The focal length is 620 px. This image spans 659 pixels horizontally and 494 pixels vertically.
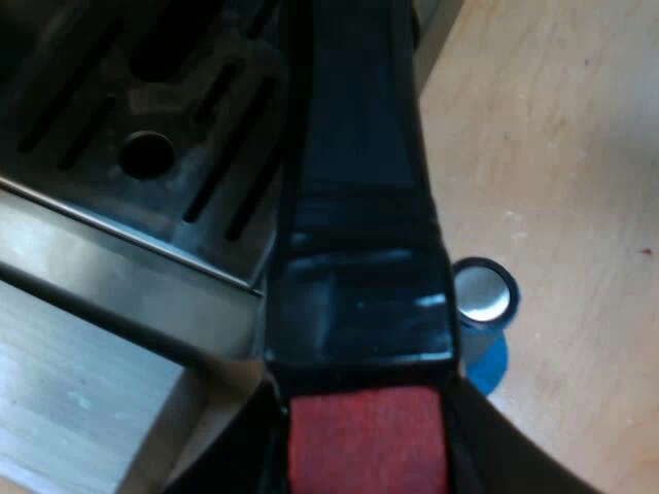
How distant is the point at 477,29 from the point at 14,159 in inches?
8.99

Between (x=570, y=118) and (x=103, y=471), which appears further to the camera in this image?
(x=570, y=118)

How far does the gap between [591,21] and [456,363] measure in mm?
306

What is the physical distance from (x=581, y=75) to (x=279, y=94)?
0.551 feet

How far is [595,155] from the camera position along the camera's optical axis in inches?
11.67

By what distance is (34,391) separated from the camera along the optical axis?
7.56 inches

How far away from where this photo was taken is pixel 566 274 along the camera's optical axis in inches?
10.71

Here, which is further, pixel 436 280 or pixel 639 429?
pixel 639 429

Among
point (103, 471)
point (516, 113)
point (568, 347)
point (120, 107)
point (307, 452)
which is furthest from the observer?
point (516, 113)

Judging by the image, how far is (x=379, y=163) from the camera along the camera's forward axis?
0.096 m

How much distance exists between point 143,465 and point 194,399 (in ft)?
0.103

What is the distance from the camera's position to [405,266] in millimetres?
87

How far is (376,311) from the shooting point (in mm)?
84

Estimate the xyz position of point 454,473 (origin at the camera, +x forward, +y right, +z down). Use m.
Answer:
(0.083, 0.015, 0.028)

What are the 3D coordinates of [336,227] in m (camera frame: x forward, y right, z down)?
(0.091, 0.000, -0.005)

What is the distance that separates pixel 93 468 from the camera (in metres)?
0.184

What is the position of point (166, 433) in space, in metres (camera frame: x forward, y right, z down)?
(0.206, -0.056, 0.056)

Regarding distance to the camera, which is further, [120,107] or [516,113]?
[516,113]

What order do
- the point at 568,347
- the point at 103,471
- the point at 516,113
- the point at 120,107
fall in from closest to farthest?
the point at 103,471 → the point at 120,107 → the point at 568,347 → the point at 516,113

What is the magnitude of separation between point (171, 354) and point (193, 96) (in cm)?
9.5

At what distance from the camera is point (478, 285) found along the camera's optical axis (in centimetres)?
19.4

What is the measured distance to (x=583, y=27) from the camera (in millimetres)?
327
